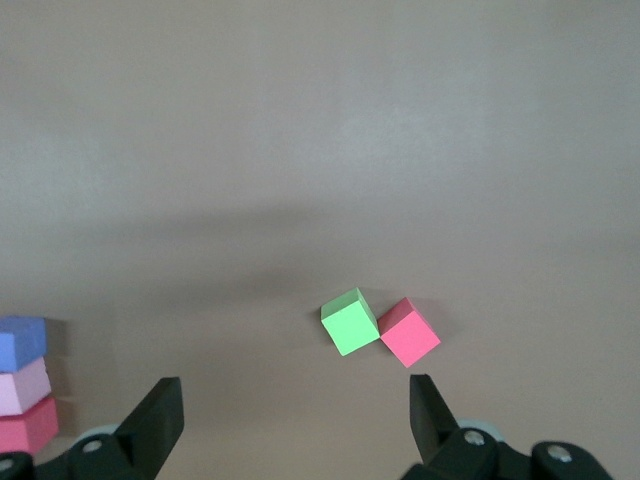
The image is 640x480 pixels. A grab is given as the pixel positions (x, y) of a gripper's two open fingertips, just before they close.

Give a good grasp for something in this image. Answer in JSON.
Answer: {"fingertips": [[370, 349], [383, 304]]}

